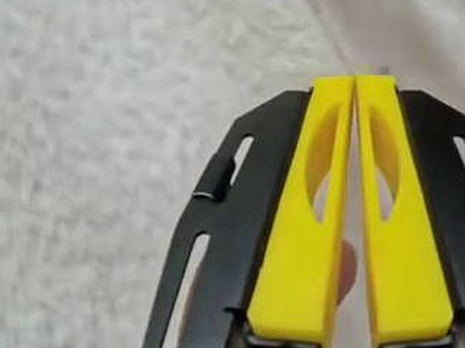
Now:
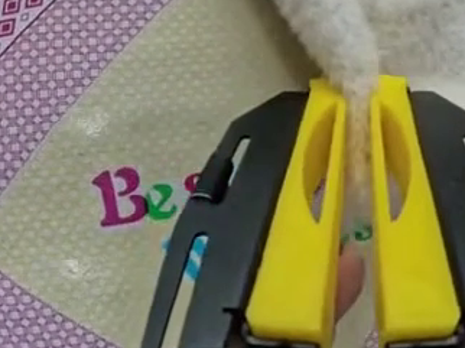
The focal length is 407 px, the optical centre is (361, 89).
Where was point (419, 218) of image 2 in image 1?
moved
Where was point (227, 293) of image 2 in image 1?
on the gripper
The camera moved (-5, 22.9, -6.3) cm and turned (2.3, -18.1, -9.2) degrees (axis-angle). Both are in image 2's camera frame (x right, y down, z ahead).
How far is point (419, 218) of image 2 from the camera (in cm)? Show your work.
Same point in image 1: it moved, so can't triangulate
Estimated depth ~ 8.0 cm
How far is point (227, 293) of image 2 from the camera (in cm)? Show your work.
Same point in image 1: it moves with the camera, so can't triangulate
Estimated depth ~ 6.5 cm
